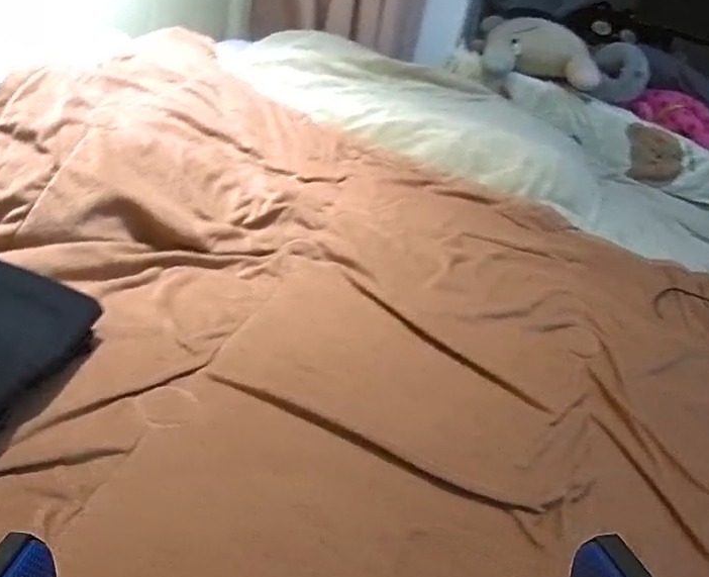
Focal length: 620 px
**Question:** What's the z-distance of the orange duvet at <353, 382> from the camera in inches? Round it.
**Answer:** 24 inches.

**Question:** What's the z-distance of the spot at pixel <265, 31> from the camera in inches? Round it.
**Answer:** 71 inches.

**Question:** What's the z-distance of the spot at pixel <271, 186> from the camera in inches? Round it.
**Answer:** 35 inches.

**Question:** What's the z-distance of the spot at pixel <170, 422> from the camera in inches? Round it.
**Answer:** 20 inches.

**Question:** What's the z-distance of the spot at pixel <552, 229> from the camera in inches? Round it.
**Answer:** 44 inches.

